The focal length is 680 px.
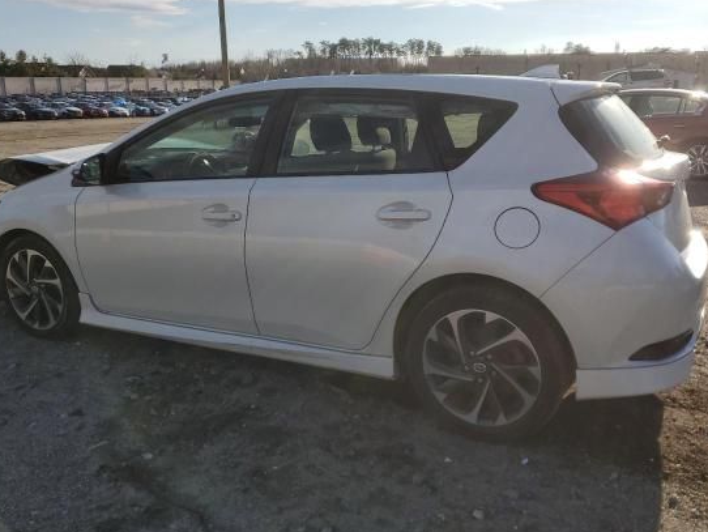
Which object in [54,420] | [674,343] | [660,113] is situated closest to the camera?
[674,343]

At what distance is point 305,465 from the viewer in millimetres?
3089

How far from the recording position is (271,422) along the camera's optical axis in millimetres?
3465

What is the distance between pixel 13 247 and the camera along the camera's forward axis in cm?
441

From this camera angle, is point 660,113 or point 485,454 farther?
point 660,113

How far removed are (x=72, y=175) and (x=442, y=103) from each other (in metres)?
2.35

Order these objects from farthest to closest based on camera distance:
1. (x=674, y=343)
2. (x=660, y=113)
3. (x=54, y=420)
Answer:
1. (x=660, y=113)
2. (x=54, y=420)
3. (x=674, y=343)

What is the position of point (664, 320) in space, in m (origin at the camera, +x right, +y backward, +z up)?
(1.31, -2.87, -0.23)

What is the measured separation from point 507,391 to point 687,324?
836 millimetres

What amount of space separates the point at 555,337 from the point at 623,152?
0.90 metres

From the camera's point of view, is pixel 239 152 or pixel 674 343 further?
pixel 239 152

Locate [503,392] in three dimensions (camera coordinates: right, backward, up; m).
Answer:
(0.69, -3.14, -0.58)

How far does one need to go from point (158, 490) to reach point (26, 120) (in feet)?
182

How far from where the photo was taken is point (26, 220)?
14.0 feet

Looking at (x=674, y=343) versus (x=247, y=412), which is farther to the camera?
(x=247, y=412)

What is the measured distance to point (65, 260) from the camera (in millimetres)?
4190

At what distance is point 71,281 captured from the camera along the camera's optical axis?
13.9 feet

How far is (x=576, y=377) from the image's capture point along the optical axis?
2994mm

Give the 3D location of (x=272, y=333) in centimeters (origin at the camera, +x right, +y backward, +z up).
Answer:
(-43, -363, -36)

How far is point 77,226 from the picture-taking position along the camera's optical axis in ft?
13.4

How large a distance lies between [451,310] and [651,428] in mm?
1197

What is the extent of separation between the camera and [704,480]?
2.93 meters

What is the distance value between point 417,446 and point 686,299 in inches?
53.7
